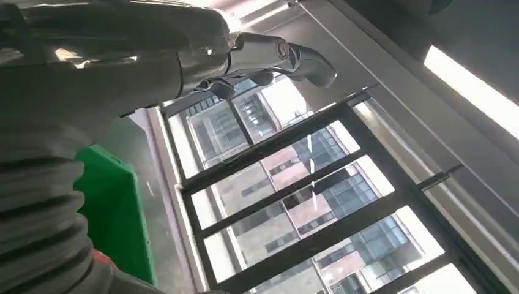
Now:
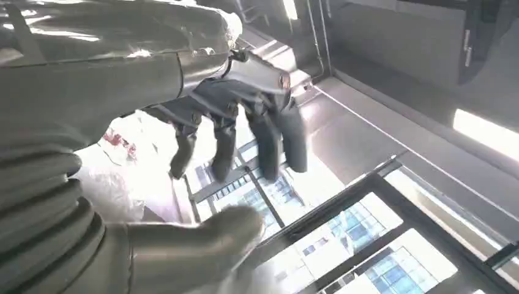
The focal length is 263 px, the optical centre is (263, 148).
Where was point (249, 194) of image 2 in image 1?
[222, 114]
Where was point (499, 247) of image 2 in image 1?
[432, 174]
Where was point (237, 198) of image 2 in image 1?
[210, 116]
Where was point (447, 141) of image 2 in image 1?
[416, 78]
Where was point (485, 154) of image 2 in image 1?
[445, 93]
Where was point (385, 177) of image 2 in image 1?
[353, 107]
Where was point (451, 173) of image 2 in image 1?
[412, 108]
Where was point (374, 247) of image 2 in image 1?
[331, 167]
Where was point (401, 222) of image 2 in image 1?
[358, 148]
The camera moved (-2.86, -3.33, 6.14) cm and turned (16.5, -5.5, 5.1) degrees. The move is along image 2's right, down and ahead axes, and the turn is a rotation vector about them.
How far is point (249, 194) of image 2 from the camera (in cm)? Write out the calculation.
Match in image 1: (222, 114)
Lens distortion: small
Without the rotation = (222, 114) rotated by (-16.5, 5.5, -5.1) degrees = (248, 193)
Shift in x = 248 - 249 = -1 px, too small to triangulate
Depth by eye ≈ 349.4 cm
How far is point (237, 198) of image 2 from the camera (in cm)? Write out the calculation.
Match in image 1: (210, 116)
Lens distortion: small
Without the rotation = (210, 116) rotated by (-16.5, 5.5, -5.1) degrees = (236, 196)
Shift in y = 196 - 198 = -2 px, too small to triangulate
Depth by eye ≈ 353.5 cm
